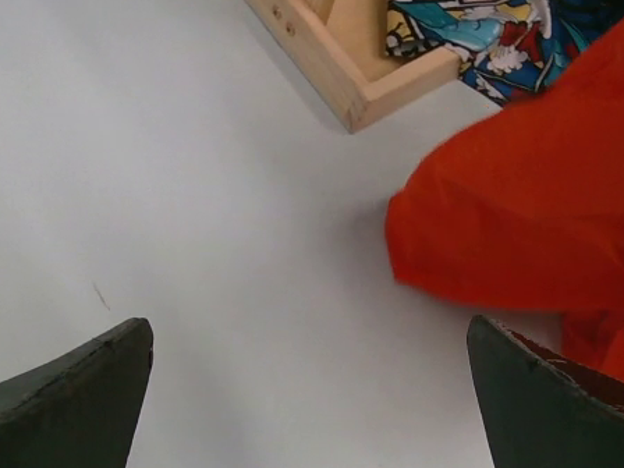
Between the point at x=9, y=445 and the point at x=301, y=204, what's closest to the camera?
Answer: The point at x=9, y=445.
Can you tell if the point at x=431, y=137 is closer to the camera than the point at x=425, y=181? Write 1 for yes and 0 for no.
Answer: 0
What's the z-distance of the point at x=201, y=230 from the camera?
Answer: 44.0 centimetres.
